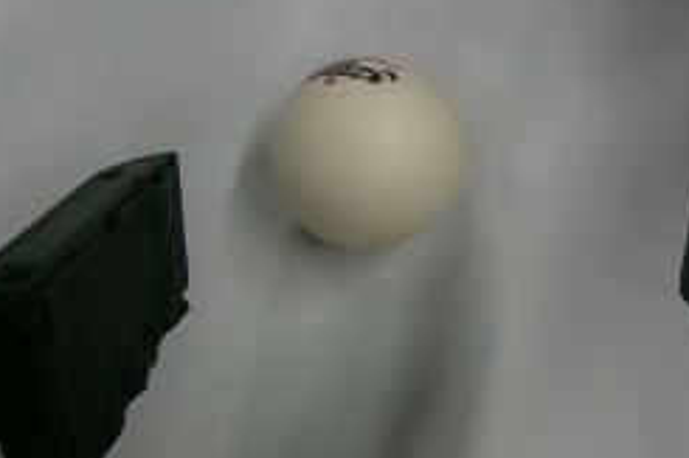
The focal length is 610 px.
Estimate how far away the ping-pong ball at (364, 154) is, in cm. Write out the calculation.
Actual size: about 3.8 cm
Edge pixels: (271, 154), (462, 154)
Size in pixels = 462 - 271 = 191 px
Depth = focal length * actual size / size in pixels = 610 * 3.8 / 191 = 12.1 cm
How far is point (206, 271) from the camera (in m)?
0.138
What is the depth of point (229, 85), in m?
0.150
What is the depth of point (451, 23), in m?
0.163
